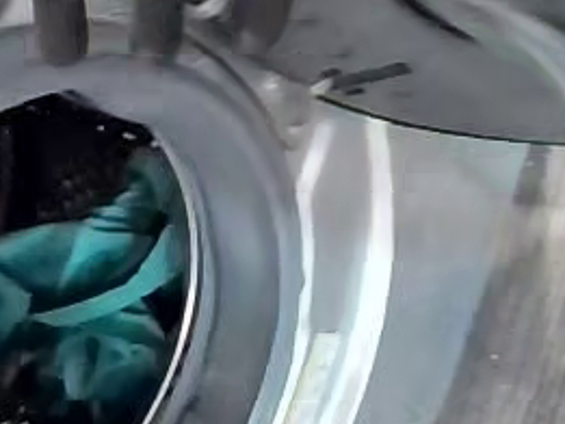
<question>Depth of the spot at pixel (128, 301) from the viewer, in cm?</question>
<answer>55.6</answer>
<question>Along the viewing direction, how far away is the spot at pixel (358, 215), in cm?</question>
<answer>47.1</answer>
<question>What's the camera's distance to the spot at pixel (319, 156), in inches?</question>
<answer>17.7</answer>
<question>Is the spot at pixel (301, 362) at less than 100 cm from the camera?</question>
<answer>yep</answer>
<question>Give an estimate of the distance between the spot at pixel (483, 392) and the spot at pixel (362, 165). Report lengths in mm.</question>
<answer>305</answer>
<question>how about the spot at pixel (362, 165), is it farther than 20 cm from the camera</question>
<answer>yep</answer>
